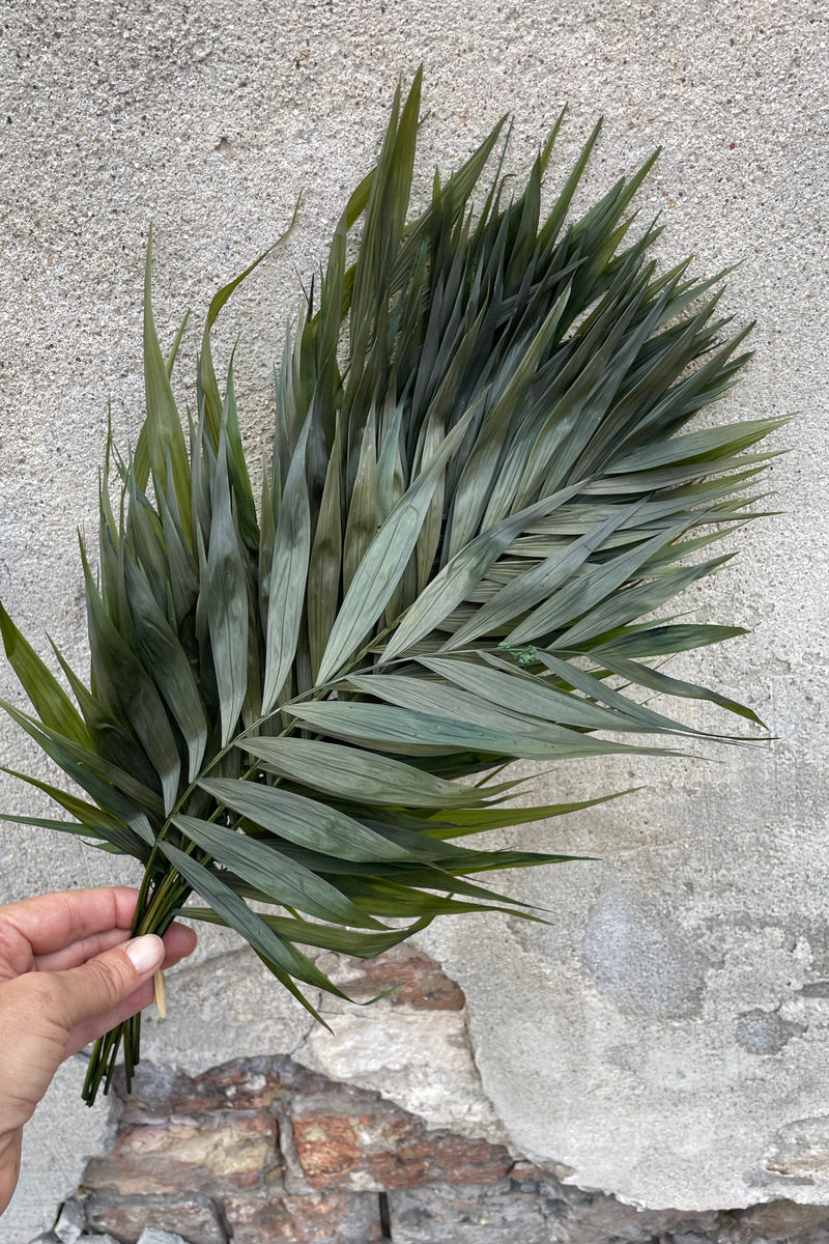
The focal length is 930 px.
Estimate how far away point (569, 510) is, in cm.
56.6
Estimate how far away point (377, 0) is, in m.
0.64
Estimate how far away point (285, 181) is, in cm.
66.4
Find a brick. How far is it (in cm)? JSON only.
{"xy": [384, 1146], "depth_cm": 81.6}
